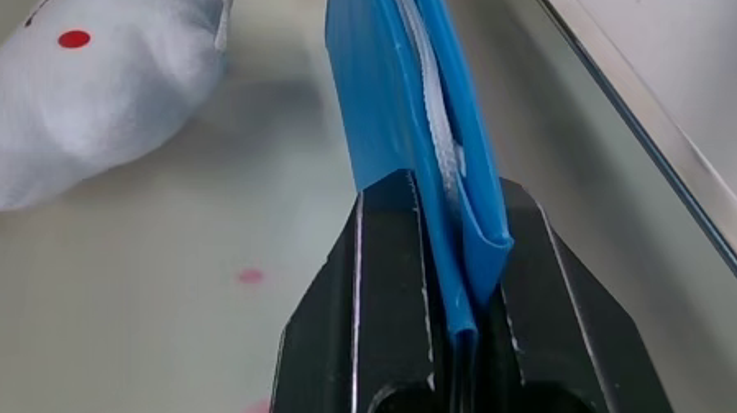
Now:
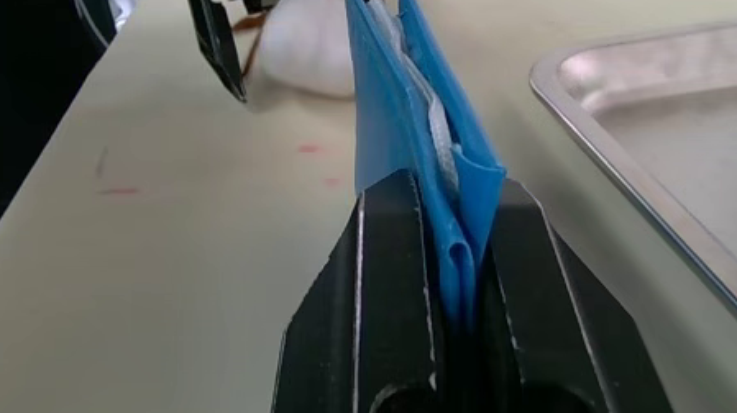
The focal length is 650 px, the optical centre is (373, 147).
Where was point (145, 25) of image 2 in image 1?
out of view
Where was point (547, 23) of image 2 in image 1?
out of view
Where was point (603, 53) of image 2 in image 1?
out of view
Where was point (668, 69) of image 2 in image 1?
out of view
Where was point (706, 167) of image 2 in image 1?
out of view
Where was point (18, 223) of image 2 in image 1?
out of view
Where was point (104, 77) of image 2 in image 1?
out of view
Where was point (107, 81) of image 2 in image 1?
out of view
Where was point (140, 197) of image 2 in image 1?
out of view
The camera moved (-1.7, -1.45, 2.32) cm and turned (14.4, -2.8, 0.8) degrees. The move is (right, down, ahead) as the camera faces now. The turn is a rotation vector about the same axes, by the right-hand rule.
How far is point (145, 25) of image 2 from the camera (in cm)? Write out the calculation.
In image 1: out of view, so can't triangulate
Depth ≈ 47.1 cm
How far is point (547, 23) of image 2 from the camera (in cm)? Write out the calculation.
In image 1: out of view, so can't triangulate
Depth ≈ 40.3 cm
